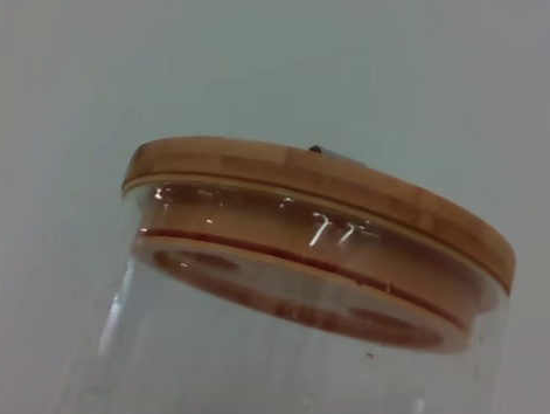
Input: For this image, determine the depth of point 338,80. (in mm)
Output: 463mm
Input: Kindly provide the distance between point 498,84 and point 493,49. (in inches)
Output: 1.0in
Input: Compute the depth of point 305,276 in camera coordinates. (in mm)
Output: 225mm
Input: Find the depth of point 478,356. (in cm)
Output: 36.8cm
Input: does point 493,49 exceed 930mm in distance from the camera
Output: No
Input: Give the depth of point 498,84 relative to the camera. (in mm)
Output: 423mm
